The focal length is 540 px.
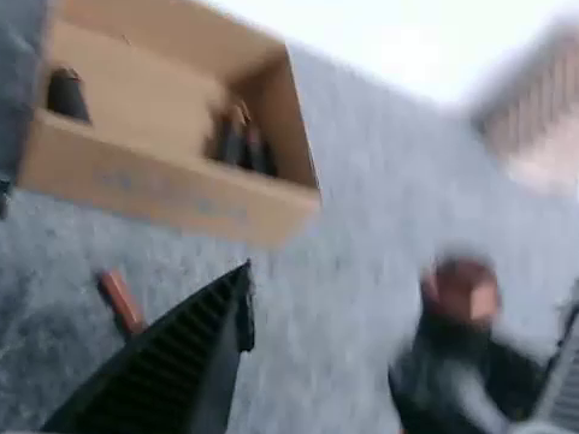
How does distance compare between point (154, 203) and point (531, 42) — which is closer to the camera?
point (154, 203)

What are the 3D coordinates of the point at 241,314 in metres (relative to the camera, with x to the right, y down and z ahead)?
(-0.011, 0.022, 0.121)

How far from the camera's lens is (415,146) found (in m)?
0.54

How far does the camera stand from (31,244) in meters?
0.25

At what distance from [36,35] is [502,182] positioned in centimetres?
48.3

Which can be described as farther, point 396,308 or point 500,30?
point 500,30

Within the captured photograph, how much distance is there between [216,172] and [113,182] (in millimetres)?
50

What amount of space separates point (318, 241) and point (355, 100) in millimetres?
205

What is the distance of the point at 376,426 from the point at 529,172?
0.43 m

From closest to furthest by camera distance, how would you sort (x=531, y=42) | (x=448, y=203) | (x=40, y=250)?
(x=40, y=250) → (x=448, y=203) → (x=531, y=42)

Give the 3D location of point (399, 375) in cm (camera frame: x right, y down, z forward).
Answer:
(2.9, 4.2, 14.5)

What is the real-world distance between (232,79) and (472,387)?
320mm

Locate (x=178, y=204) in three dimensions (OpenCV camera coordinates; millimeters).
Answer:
(-59, -6, 286)

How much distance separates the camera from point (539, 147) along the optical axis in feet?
1.96

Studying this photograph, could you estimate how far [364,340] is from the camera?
0.34 meters

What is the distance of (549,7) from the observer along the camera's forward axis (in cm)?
53.9

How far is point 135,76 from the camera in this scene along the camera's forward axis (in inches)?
13.94

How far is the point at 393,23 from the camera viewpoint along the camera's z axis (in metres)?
0.52

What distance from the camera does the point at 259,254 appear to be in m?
0.33

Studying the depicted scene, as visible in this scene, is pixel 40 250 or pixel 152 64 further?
pixel 152 64

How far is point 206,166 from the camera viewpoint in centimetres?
27.3

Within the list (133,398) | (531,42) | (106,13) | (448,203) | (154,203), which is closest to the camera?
(133,398)

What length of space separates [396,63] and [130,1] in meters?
0.31
